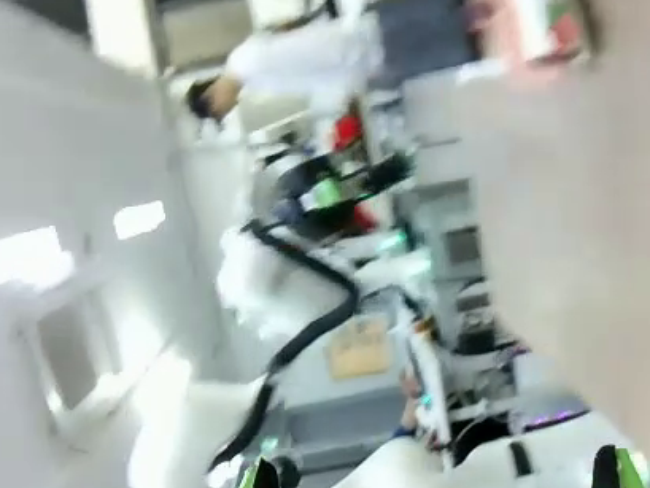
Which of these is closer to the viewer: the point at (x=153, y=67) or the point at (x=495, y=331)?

The point at (x=495, y=331).

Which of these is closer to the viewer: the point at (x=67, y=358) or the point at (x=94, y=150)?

The point at (x=67, y=358).

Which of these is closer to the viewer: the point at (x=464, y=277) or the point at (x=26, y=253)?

The point at (x=464, y=277).

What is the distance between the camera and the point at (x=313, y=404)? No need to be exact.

5.8 meters.

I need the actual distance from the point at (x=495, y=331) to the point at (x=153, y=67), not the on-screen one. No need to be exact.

5.1 meters.

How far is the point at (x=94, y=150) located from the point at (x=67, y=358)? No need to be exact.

1.7 meters.

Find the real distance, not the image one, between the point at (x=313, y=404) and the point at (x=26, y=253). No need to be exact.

3.7 meters.

